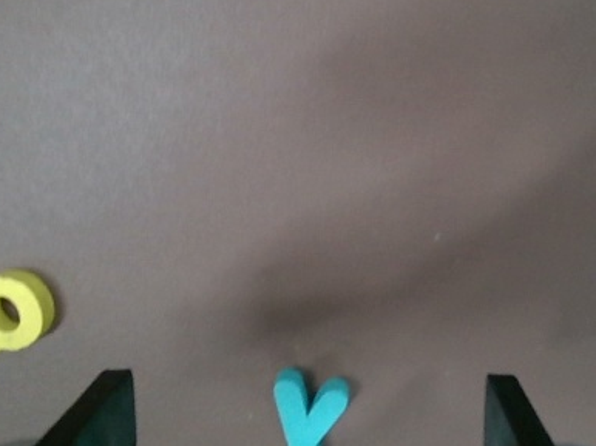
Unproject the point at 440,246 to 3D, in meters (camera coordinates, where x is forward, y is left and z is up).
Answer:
(0.179, -0.043, -0.007)

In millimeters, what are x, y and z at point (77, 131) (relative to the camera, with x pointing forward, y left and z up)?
(185, 66, 28)

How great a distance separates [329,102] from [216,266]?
0.062 meters

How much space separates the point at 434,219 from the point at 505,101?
0.041 m

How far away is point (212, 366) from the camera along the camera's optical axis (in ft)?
0.660

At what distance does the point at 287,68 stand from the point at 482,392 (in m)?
0.118

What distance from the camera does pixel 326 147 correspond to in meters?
0.176

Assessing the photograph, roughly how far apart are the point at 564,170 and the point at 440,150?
0.120 ft

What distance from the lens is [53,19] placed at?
0.177 m

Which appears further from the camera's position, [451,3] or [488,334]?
[488,334]

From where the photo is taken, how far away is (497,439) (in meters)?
0.135

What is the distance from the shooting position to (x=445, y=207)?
17.6cm

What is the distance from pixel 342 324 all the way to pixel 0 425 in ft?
0.404

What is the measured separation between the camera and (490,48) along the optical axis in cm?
16.1

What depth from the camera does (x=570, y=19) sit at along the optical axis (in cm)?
15.5

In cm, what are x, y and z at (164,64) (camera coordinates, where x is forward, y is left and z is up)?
(17.6, 3.9, 4.7)

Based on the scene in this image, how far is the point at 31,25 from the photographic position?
0.178 metres

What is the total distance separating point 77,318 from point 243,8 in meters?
0.113

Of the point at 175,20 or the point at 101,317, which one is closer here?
the point at 175,20

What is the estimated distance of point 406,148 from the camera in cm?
17.2

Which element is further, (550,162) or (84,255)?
(84,255)
